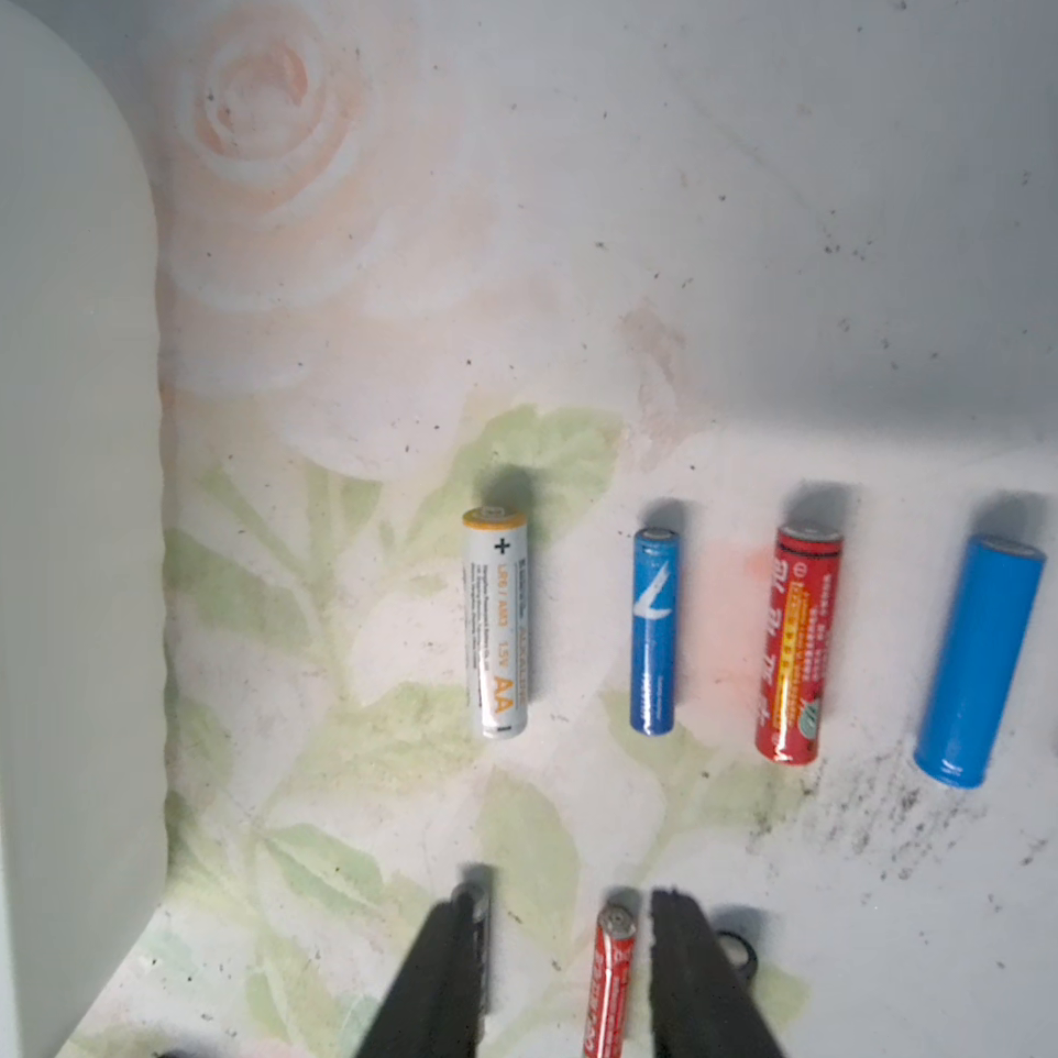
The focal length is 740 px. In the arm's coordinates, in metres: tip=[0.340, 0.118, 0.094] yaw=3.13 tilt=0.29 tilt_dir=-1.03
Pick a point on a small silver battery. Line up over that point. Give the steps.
Small silver battery: pixel (494, 529)
Spot straight below the gripper: (599, 651)
Gap right in the image ≈ -0.022 m
Gap up in the image ≈ 0.030 m
Image right, in the arm's axes = (cos(yaw), sin(yaw)) = (cos(3.13), sin(3.13)) = (-1.000, 0.012)
Image up, in the arm's axes = (-sin(yaw), cos(yaw)) = (-0.012, -1.000)
Move = gap right · image right + gap up · image up = -0.022 · (-1.000, 0.012) + 0.030 · (-0.012, -1.000) = (0.022, -0.030) m
New position = tip + move = (0.340, 0.118) + (0.022, -0.030) = (0.362, 0.088) m
Distance to move = √(0.022² + (-0.030)²) = 0.037 m
Lined up to begin with (within 0.02 m)? 0.037 ≥ 0.02, so no
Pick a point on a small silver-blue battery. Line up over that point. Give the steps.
Small silver-blue battery: pixel (656, 561)
Spot straight below the gripper: (599, 651)
Gap right in the image ≈ 0.013 m
Gap up in the image ≈ 0.024 m
Image right, in the arm's axes = (cos(yaw), sin(yaw)) = (cos(3.13), sin(3.13)) = (-1.000, 0.012)
Image up, in the arm's axes = (-sin(yaw), cos(yaw)) = (-0.012, -1.000)
Move = gap right · image right + gap up · image up = 0.013 · (-1.000, 0.012) + 0.024 · (-0.012, -1.000) = (-0.013, -0.024) m
New position = tip + move = (0.340, 0.118) + (-0.013, -0.024) = (0.327, 0.094) m
Distance to move = √((-0.013)² + (-0.024)²) = 0.027 m
Lined up to begin with (within 0.02 m)? 0.027 ≥ 0.02, so no
